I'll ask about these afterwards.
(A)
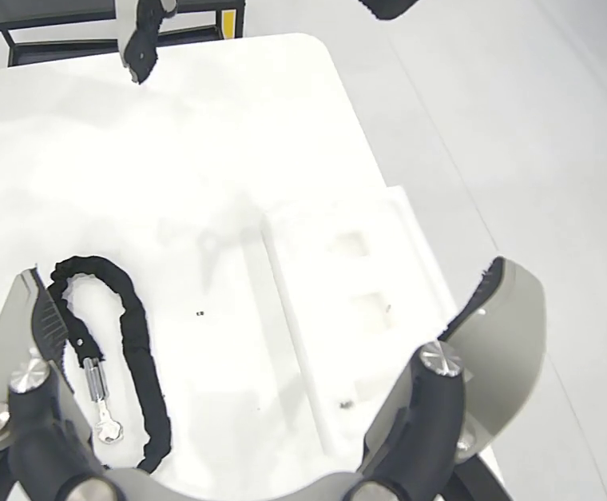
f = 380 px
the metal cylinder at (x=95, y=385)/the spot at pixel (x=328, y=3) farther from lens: the spot at pixel (x=328, y=3)
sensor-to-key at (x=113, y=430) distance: 40.7 cm
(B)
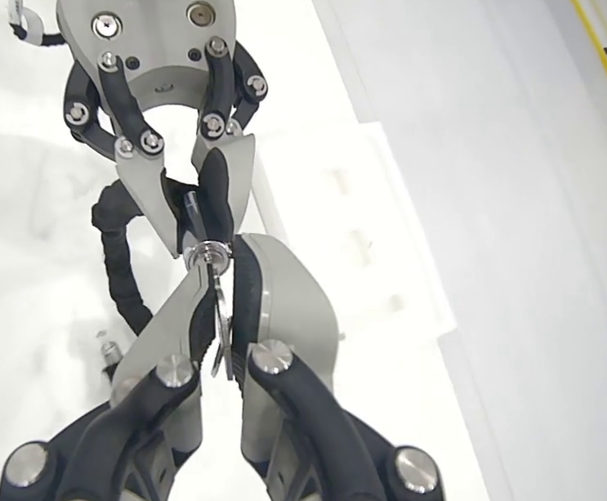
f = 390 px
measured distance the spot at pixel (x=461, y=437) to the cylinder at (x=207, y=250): 56.3 cm
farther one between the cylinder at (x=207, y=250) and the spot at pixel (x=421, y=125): the spot at pixel (x=421, y=125)
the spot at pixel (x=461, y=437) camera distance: 57.8 cm
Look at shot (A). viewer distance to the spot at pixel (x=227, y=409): 44.2 cm
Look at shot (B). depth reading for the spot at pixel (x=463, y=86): 181.1 cm
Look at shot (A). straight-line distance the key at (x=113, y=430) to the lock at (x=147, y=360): 8.5 cm
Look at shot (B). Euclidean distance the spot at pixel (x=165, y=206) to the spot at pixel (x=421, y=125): 162.9 cm
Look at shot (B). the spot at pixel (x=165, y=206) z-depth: 16.1 cm
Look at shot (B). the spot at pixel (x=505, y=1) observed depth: 215.9 cm
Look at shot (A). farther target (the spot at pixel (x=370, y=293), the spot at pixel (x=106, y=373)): the spot at pixel (x=370, y=293)
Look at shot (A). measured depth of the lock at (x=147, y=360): 43.8 cm
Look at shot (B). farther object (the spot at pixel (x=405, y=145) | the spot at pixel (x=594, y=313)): the spot at pixel (x=594, y=313)
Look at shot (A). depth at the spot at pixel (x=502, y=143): 158.4 cm
